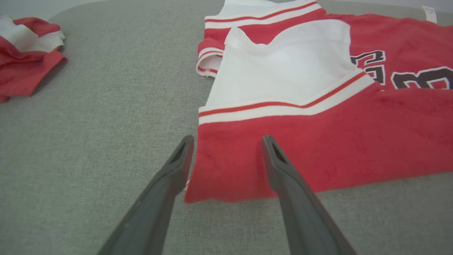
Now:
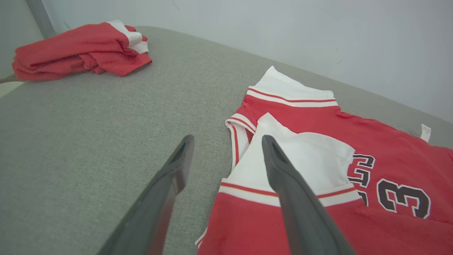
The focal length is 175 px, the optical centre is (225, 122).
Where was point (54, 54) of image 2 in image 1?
out of view
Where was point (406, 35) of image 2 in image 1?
out of view
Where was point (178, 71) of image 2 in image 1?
[104, 59]
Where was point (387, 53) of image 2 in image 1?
out of view
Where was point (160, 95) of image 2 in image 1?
[80, 107]
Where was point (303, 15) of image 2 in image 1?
out of view
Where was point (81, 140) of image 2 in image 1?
out of view
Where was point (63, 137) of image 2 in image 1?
out of view
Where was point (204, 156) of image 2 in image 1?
hidden
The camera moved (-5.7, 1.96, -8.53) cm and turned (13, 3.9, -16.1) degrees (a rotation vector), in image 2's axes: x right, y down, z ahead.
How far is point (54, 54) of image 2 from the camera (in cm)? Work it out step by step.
Match in image 1: out of view, so can't triangulate
Depth by eye ~ 22.4 cm
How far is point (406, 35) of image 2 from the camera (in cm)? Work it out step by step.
Match in image 1: out of view, so can't triangulate
Depth by eye ~ 47.5 cm
